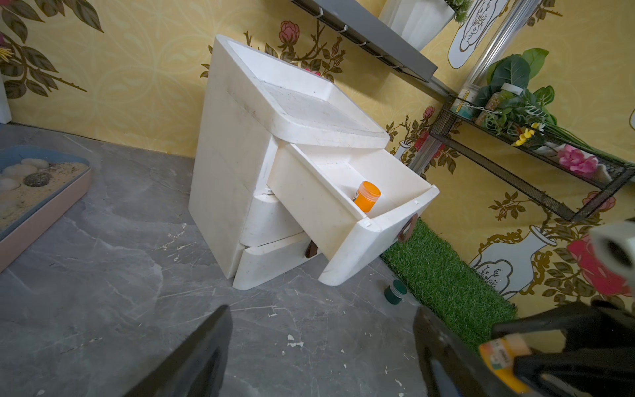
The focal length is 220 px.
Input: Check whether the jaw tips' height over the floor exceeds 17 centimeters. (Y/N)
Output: Y
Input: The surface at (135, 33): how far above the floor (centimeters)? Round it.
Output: 21 centimeters
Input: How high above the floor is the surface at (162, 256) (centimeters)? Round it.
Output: 0 centimeters
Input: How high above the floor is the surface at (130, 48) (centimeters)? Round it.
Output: 18 centimeters
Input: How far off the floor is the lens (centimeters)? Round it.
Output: 31 centimeters
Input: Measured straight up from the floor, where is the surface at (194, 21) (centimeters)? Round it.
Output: 27 centimeters
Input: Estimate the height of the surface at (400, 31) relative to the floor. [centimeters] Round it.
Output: 42 centimeters
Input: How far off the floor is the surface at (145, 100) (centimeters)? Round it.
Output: 9 centimeters
